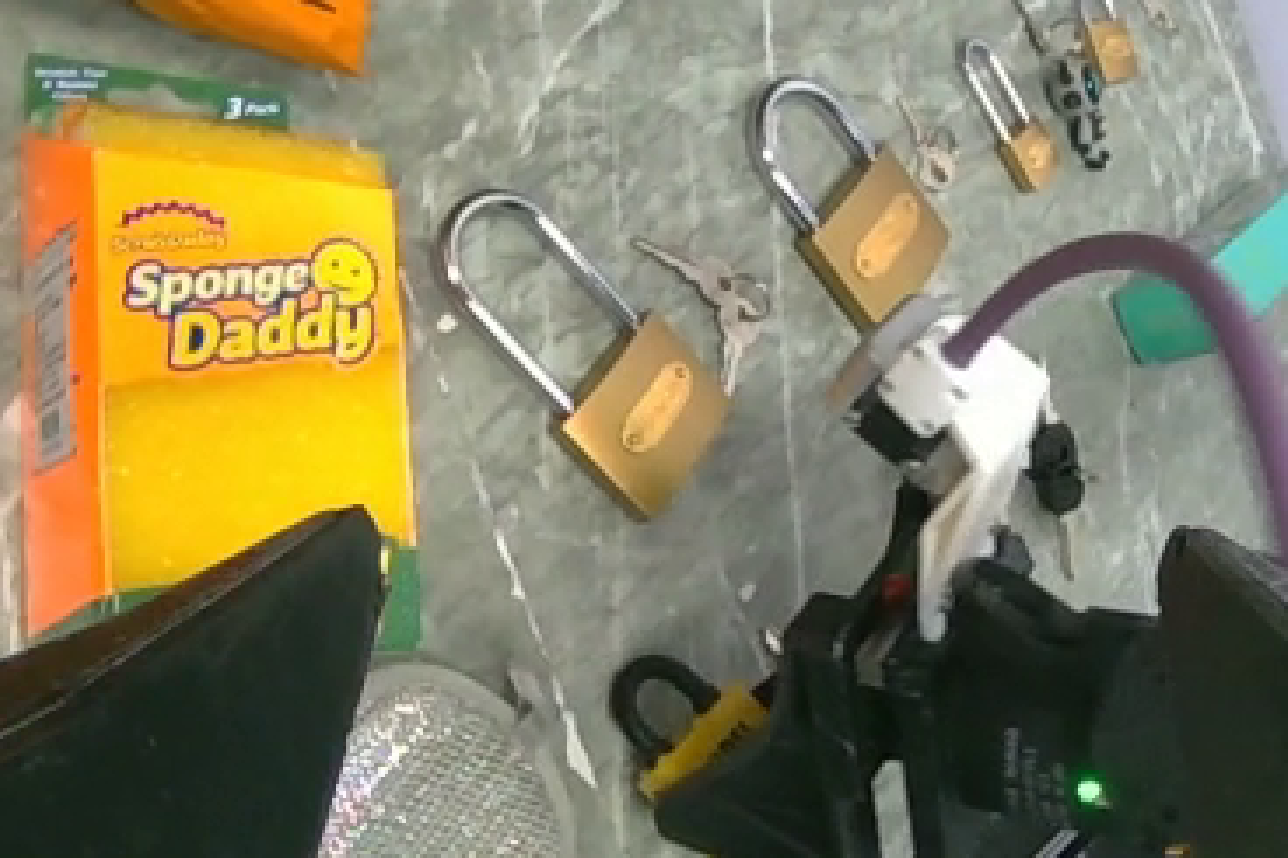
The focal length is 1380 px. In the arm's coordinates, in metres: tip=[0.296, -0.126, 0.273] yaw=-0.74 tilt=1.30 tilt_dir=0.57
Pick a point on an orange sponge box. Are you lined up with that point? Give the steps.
Orange sponge box: pixel (215, 341)
Spot straight below the gripper: (81, 691)
Error right in the image ≈ -0.002 m
Error up in the image ≈ 0.072 m
Image right, in the arm's axes = (cos(yaw), sin(yaw)) = (cos(-0.74), sin(-0.74)) = (0.738, -0.674)
Image up, in the arm's axes = (-sin(yaw), cos(yaw)) = (0.674, 0.738)
Move = error right * image right + error up * image up = -0.002 * (0.738, -0.674) + 0.072 * (0.674, 0.738) = (0.047, 0.054) m
Target = tip + move = (0.296, -0.126) + (0.047, 0.054) = (0.343, -0.072) m
Distance to move = sqrt(0.047^2 + 0.054^2) = 0.072 m
Lined up (within 0.02 m)? 0.072 >= 0.02, so no
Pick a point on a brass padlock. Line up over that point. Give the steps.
Brass padlock: pixel (642, 414)
Spot straight below the gripper: (81, 691)
Error right in the image ≈ 0.150 m
Error up in the image ≈ 0.099 m
Image right, in the arm's axes = (cos(yaw), sin(yaw)) = (cos(-0.74), sin(-0.74)) = (0.738, -0.674)
Image up, in the arm's axes = (-sin(yaw), cos(yaw)) = (0.674, 0.738)
Move = error right * image right + error up * image up = 0.150 * (0.738, -0.674) + 0.099 * (0.674, 0.738) = (0.177, -0.028) m
Target = tip + move = (0.296, -0.126) + (0.177, -0.028) = (0.473, -0.154) m
Distance to move = sqrt(0.177^2 + (-0.028)^2) = 0.179 m
Lined up already (within 0.02 m)? 0.179 >= 0.02, so no
